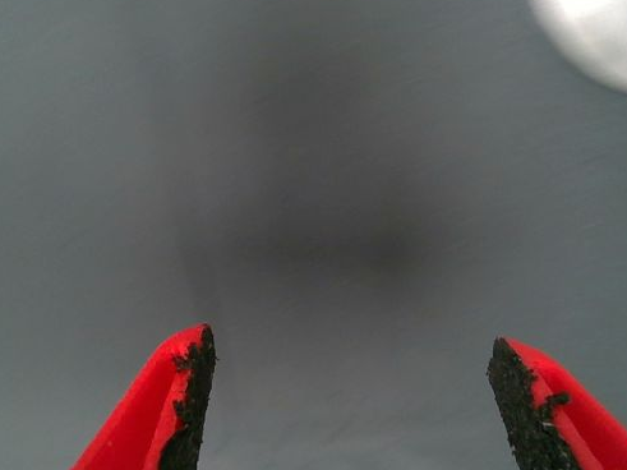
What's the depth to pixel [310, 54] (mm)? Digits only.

160

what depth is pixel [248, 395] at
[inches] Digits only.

8.8

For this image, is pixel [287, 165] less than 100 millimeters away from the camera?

No.

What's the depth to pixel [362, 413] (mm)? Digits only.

232

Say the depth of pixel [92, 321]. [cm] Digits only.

20.0

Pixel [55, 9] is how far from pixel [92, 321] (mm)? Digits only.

117

